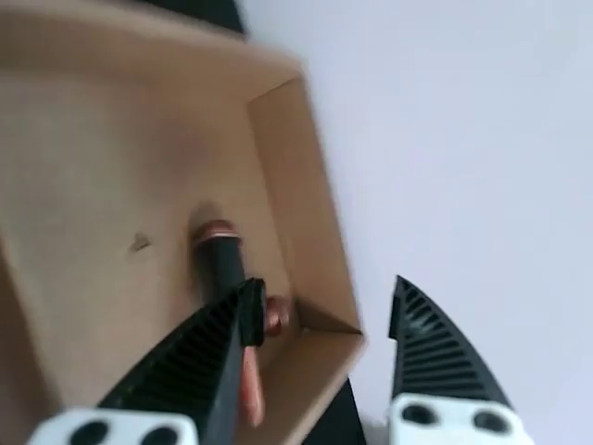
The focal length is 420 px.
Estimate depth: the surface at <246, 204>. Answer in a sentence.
I'd say 0.257 m.
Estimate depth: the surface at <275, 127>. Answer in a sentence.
I'd say 0.259 m.
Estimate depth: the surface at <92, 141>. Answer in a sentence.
I'd say 0.177 m.
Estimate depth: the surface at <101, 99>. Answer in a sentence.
I'd say 0.184 m.
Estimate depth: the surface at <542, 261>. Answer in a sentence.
I'd say 0.226 m.
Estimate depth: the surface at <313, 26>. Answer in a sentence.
I'd say 0.239 m.
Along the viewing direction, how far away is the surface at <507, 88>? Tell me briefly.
0.207 m, roughly.
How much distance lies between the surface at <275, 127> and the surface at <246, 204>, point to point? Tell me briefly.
Roughly 0.051 m.
